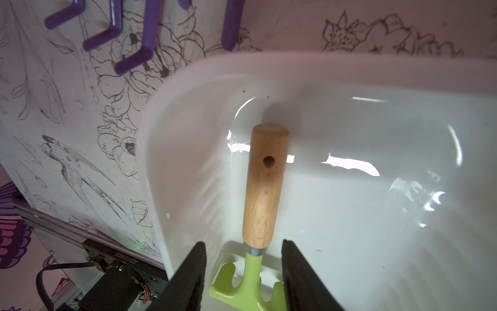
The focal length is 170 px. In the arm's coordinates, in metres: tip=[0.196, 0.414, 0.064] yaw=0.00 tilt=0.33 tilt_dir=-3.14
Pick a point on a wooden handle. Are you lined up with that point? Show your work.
Wooden handle: at (270, 140)
Going straight down, the gripper lands at: (257, 217)
Offset right in the picture ~ 0.004 m
Offset up in the picture ~ 0.049 m
Picture right, in the arm's axes = (cos(yaw), sin(yaw)) = (cos(0.00), sin(0.00)) = (1.000, 0.000)
Picture up, in the arm's axes = (-sin(yaw), cos(yaw)) = (0.000, 1.000)
Move = offset right * picture right + offset up * picture up = 0.004 * (1.000, 0.000) + 0.049 * (0.000, 1.000) = (0.004, 0.049) m
New position = tip + move = (0.196, 0.414) + (0.004, 0.049) = (0.200, 0.463) m
Distance to move = sqrt(0.004**2 + 0.049**2) = 0.049 m
Lined up (within 0.02 m)? 0.049 >= 0.02, so no
